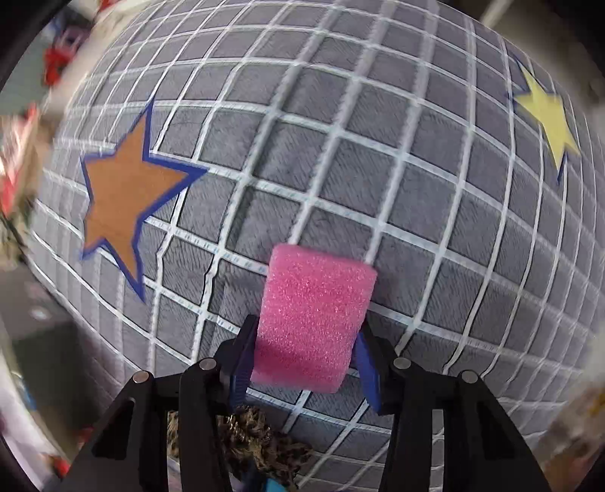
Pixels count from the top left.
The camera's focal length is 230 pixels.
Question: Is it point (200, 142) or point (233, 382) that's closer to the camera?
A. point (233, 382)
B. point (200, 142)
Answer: A

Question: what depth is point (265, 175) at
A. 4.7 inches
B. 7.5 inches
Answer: A

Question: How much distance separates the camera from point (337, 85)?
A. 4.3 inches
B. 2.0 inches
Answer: A

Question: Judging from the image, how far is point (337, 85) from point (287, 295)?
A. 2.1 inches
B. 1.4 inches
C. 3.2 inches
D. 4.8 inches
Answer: D

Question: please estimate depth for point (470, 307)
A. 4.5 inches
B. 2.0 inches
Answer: A

